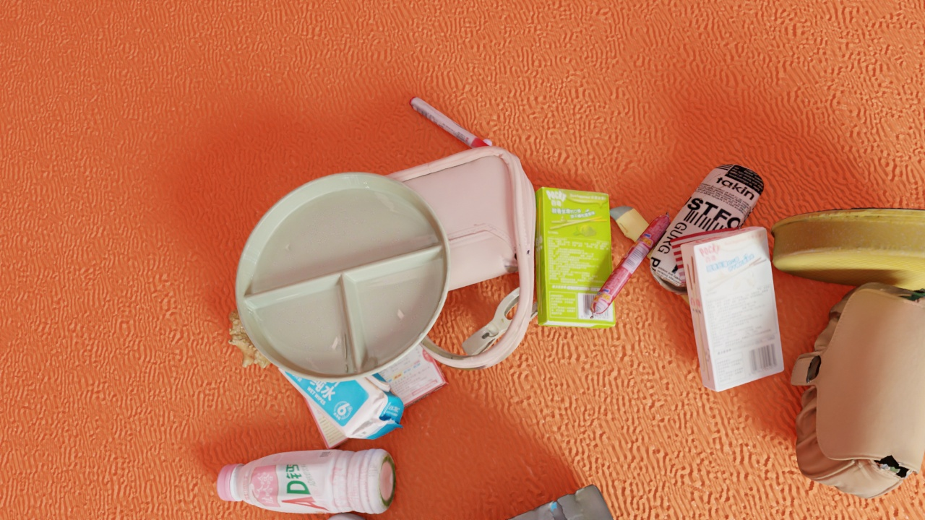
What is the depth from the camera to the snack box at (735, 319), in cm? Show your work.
Opposite edges: (717, 233), (742, 385)
Physical size across the line of sight: about 15.9 cm
Apparent size = sqrt((742 - 717)^2 + (385 - 233)^2) = 154 px
Focal length: about 660 px
Depth = focal length * physical size / apparent size = 660 * 15.9 / 154 = 68.1 cm
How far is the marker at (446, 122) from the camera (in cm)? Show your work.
Opposite edges: (410, 100), (485, 146)
Physical size across the line of sight: about 10.9 cm
Apparent size = sqrt((485 - 410)^2 + (146 - 100)^2) = 88 px
Depth = focal length * physical size / apparent size = 660 * 10.9 / 88 = 81.8 cm
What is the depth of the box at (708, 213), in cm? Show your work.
Opposite edges: (749, 168), (660, 284)
Physical size across the line of sight: about 16.3 cm
Apparent size = sqrt((749 - 660)^2 + (284 - 168)^2) = 146 px
Depth = focal length * physical size / apparent size = 660 * 16.3 / 146 = 73.7 cm
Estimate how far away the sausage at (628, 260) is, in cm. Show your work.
Opposite edges: (667, 214), (593, 312)
Physical size across the line of sight: about 13.7 cm
Apparent size = sqrt((667 - 593)^2 + (312 - 214)^2) = 123 px
Depth = focal length * physical size / apparent size = 660 * 13.7 / 123 = 73.5 cm
